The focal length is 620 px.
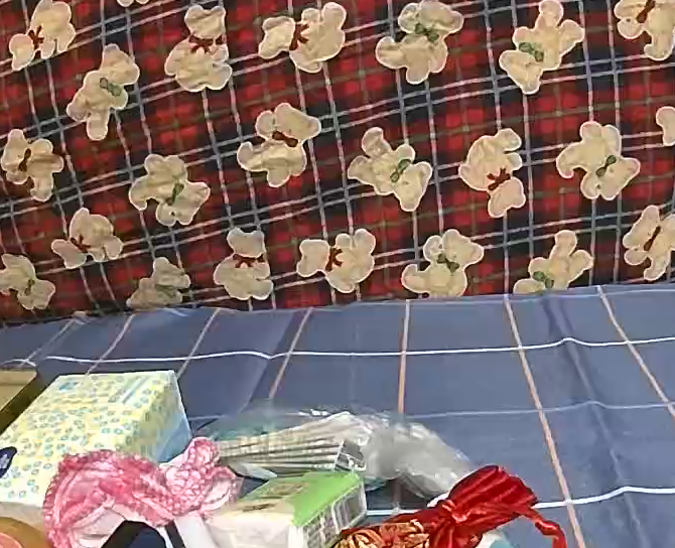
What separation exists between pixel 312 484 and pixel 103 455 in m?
0.099

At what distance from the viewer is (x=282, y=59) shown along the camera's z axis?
1.645 ft

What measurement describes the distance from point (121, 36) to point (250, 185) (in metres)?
0.181

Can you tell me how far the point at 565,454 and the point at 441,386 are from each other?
115 mm

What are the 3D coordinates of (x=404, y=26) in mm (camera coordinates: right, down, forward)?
(50, -206, 484)

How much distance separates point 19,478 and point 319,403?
20.8cm

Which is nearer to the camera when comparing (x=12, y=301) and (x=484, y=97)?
(x=484, y=97)

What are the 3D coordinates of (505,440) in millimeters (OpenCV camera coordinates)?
(98, 98, 345)

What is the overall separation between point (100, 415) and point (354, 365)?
20.4cm

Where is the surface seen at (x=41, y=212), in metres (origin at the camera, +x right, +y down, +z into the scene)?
(-0.292, -0.067, 0.561)

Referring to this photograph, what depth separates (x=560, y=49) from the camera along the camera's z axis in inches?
19.08

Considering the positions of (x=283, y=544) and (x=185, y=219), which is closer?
(x=283, y=544)

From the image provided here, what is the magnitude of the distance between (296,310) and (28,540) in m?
0.365

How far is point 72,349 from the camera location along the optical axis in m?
0.550

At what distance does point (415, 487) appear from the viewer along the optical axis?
279 mm

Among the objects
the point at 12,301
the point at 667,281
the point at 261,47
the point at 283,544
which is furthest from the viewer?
the point at 12,301

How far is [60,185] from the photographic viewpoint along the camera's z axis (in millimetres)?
552

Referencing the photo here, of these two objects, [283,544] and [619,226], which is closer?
[283,544]

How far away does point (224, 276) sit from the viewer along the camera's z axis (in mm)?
589

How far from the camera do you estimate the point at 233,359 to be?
49.5 cm

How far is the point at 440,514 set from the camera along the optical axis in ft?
0.755

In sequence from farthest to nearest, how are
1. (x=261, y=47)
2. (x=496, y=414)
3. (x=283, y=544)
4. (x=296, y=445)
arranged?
(x=261, y=47), (x=496, y=414), (x=296, y=445), (x=283, y=544)

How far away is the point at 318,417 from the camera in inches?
13.22
